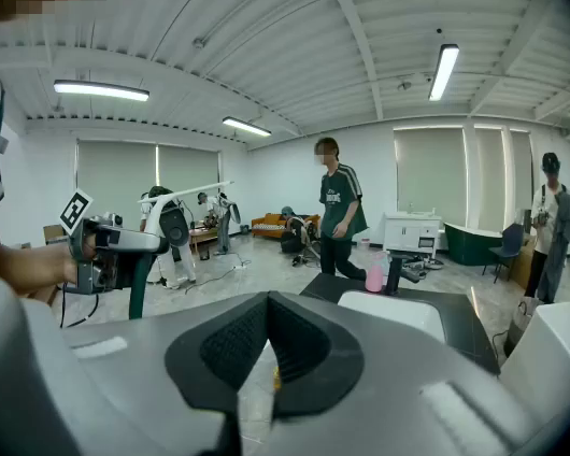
Input: Say which is more distant from the camera: the spot at pixel (399, 159) or the spot at pixel (265, 241). Tell me briefly.
Output: I think the spot at pixel (265, 241).
Input: Quick sanity check: the spot at pixel (341, 208) more than 0.7 m out from the camera?
Output: Yes
Input: Work out how far the spot at pixel (189, 284) is from the camera's viewpoint. Tell me briefly.
Output: Its depth is about 2.07 m.
Input: how far the spot at pixel (189, 284) from the spot at pixel (265, 241)
Tell me briefly.
Output: Just about 2.31 m.
